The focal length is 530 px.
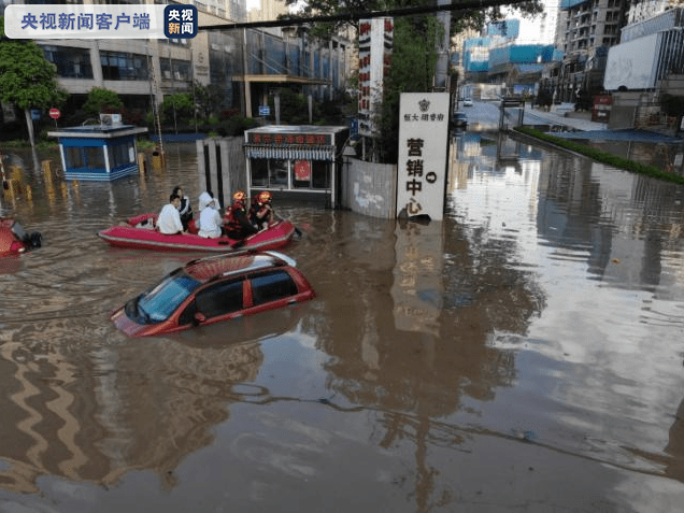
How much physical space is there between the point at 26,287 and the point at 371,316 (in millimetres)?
7697

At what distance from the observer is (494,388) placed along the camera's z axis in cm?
766

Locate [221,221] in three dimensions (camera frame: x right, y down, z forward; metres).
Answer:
(-3.34, -0.98, 14.59)

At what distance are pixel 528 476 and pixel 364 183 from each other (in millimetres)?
13810

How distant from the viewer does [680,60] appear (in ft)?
172

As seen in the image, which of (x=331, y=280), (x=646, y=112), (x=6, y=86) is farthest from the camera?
(x=646, y=112)

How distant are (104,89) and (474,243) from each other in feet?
134

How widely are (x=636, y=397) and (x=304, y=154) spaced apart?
14.3 meters

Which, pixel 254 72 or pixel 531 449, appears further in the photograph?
pixel 254 72

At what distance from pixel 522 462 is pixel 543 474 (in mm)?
264

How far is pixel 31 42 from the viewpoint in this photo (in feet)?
129

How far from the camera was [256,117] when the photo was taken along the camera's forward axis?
196ft

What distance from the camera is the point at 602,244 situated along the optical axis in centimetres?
1511

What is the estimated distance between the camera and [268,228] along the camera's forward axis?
48.1ft

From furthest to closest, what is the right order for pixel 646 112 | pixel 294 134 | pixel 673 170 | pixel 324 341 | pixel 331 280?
pixel 646 112
pixel 673 170
pixel 294 134
pixel 331 280
pixel 324 341

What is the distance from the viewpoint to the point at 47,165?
24.3 m

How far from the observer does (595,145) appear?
133 feet

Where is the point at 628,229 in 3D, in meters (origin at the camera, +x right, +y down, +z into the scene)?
(9.11, -0.86, 16.76)

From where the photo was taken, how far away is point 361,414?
7054 millimetres

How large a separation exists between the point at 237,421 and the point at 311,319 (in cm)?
334

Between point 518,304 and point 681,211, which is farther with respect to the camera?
point 681,211

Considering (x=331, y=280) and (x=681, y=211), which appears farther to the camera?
(x=681, y=211)

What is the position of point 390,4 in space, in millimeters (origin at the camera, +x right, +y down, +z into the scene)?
(2672, -13742, 28821)
